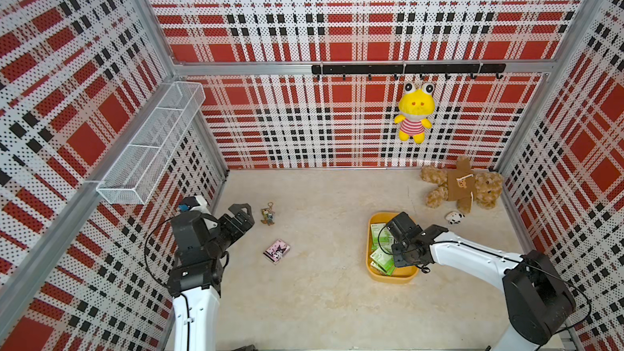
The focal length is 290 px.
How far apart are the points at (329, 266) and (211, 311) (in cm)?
49.8
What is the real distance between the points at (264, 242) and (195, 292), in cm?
51.9
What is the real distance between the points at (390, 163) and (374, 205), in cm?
25.5
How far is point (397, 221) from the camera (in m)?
0.730
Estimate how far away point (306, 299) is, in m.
0.900
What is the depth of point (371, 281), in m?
0.924
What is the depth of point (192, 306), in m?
0.479
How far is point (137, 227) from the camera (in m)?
0.778
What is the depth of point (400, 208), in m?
1.111
